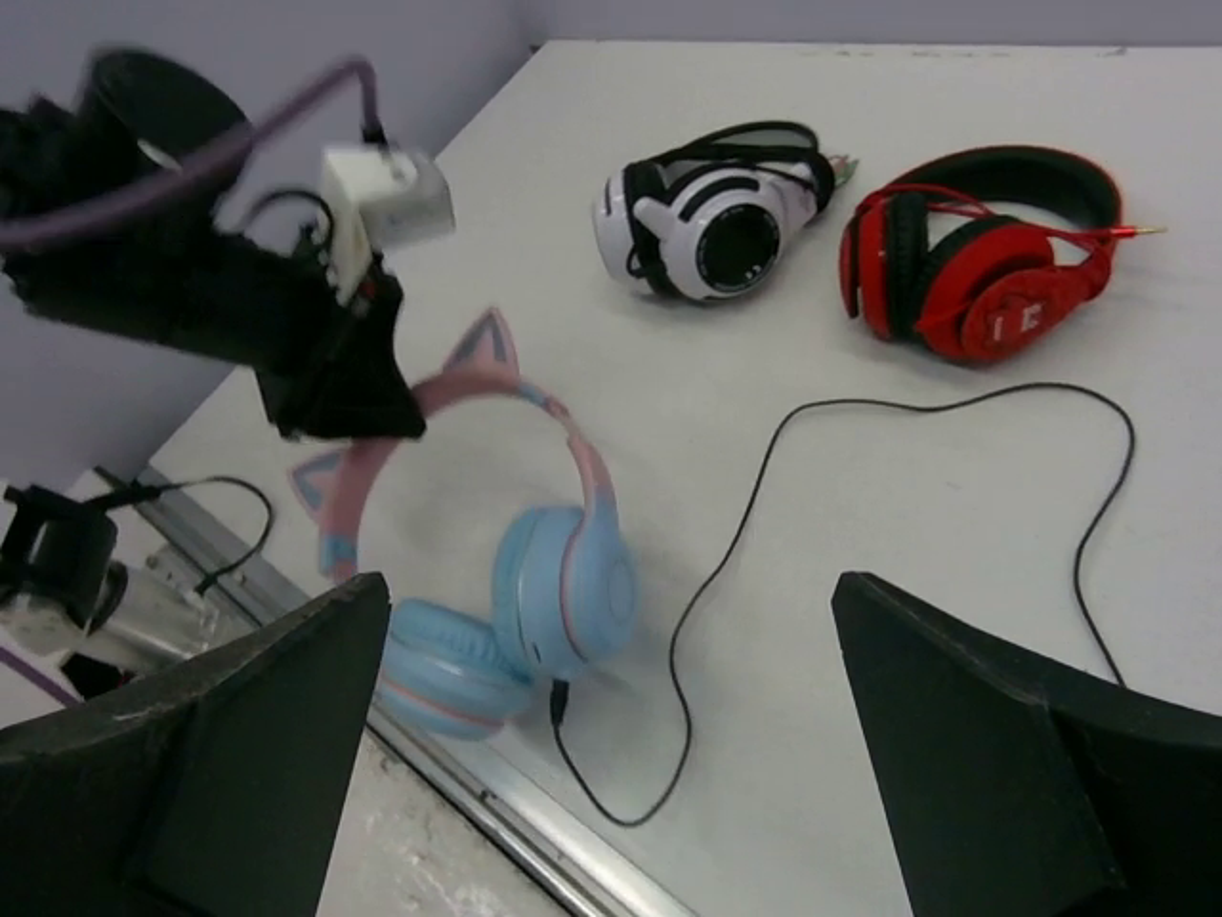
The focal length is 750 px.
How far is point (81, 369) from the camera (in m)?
0.726
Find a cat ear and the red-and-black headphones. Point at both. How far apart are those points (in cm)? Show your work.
Cat ear: pixel (485, 348), depth ≈ 44.4 cm
Red-and-black headphones: pixel (978, 297), depth ≈ 42.2 cm
Gap across the image ≈ 28.3 cm
Depth gap = 44.4 - 42.2 = 2.2 cm
Total distance = sqrt(gap across the image^2 + depth gap^2) = sqrt(28.3^2 + 2.2^2) = 28.4 cm
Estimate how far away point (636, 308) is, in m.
0.614
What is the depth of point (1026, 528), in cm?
40.6
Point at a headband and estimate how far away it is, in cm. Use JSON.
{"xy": [333, 486], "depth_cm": 44.6}
